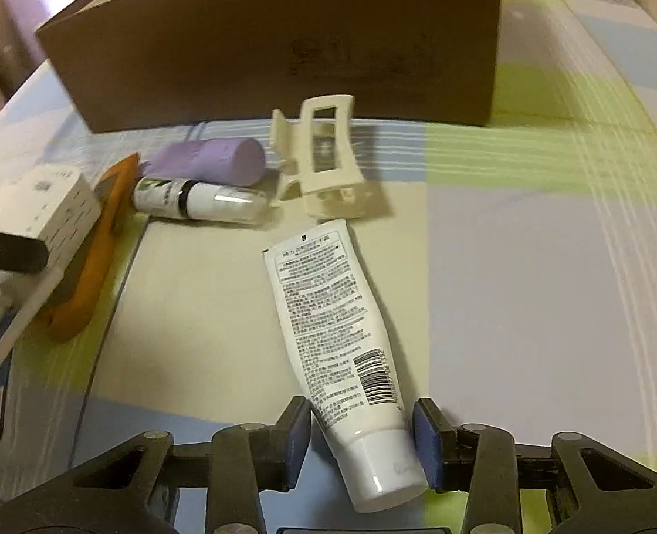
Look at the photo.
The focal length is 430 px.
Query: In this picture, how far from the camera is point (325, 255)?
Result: 20.7 cm.
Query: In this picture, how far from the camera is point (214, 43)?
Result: 25.5 cm.
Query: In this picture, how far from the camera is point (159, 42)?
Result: 25.9 cm.
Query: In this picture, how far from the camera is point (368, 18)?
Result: 22.0 cm.
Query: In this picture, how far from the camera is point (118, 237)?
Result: 26.1 cm.
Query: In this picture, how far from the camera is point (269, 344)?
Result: 19.9 cm.
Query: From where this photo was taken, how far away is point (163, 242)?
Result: 25.0 cm.
